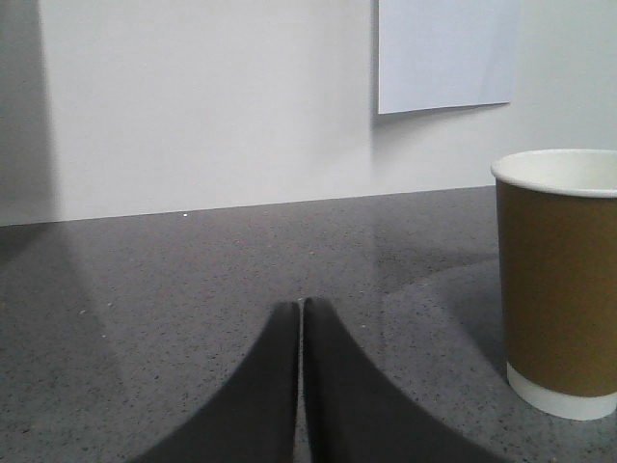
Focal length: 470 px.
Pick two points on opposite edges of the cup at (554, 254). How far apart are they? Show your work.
Actual size ≈ 14.7 cm
Endpoints: (554, 149), (554, 415)
Size in the image = 415 - 149 = 266 px
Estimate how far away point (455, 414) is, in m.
0.260
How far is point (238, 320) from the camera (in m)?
0.368
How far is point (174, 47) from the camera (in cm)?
59.6
